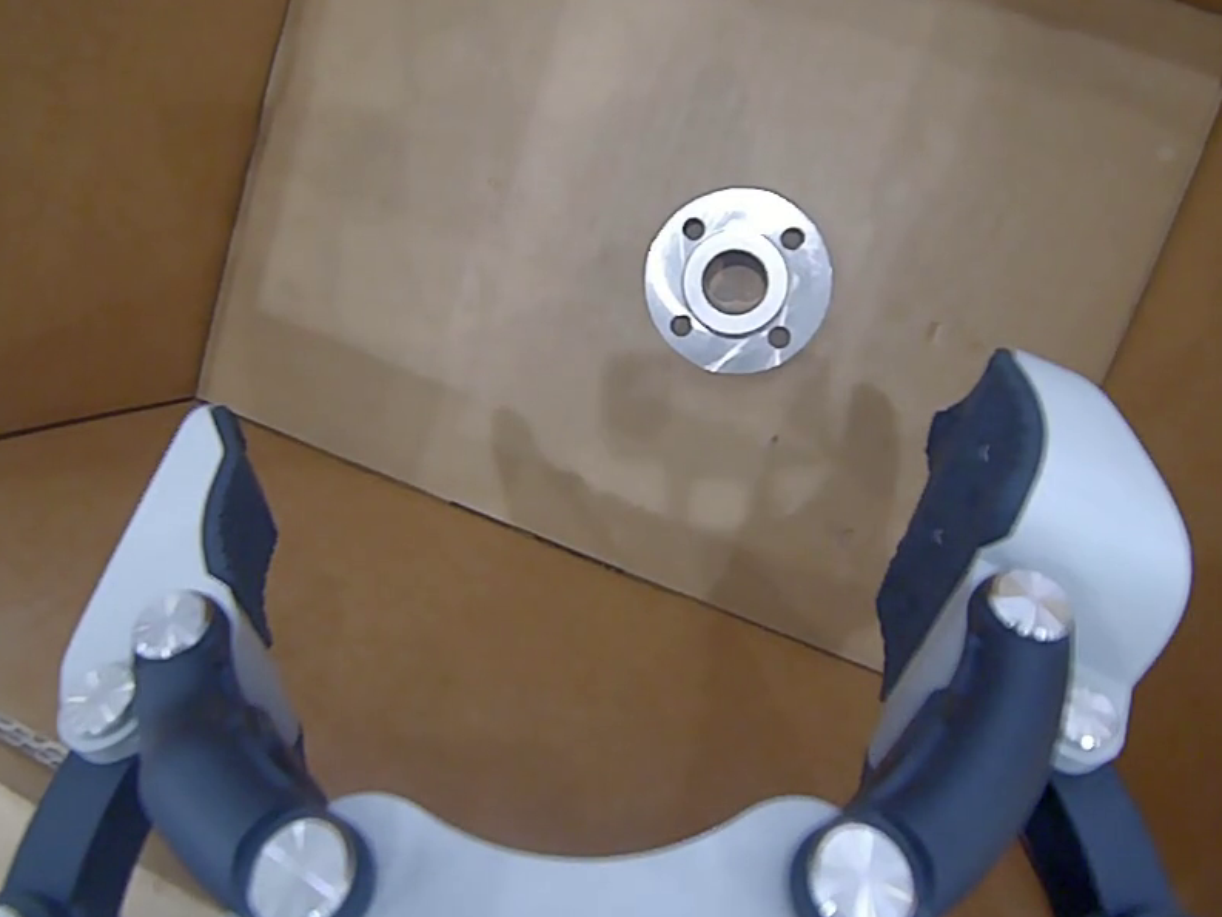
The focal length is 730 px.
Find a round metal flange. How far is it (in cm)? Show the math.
Position in the image: (735, 273)
Edge pixels: (644, 281), (831, 281)
Size in the image = 831 − 644 = 187 px
True size ≈ 5.7 cm
Depth = focal length × true size ÷ size in the image = 730 × 5.7 ÷ 187 = 22.3 cm
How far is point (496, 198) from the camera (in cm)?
24.6
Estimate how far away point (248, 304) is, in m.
0.271
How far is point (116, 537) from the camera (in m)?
0.180
